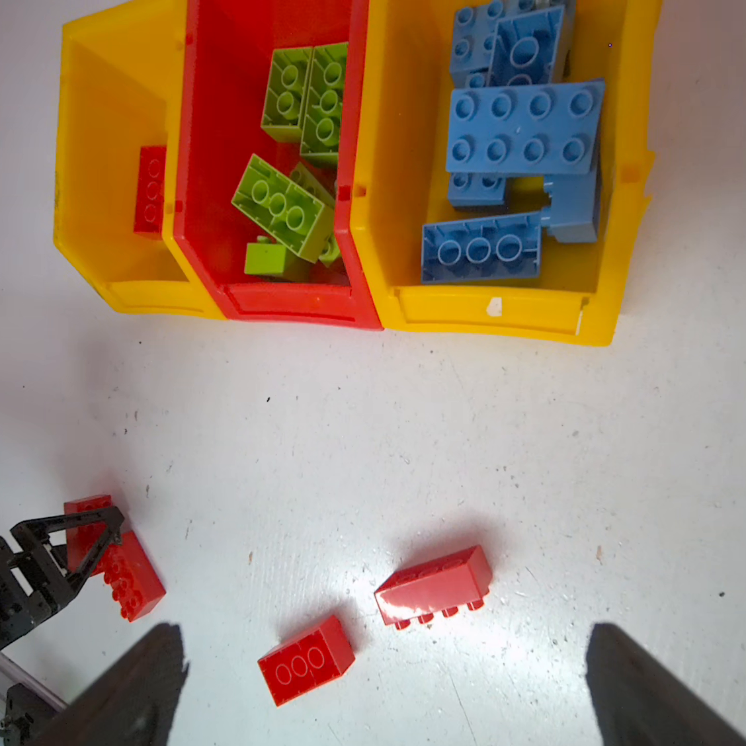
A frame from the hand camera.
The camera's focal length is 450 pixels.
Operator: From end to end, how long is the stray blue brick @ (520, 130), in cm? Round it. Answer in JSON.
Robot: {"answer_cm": 6}
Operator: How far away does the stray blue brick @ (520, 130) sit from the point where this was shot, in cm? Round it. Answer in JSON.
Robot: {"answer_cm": 19}
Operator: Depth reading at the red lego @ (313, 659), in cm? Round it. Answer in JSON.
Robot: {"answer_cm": 30}
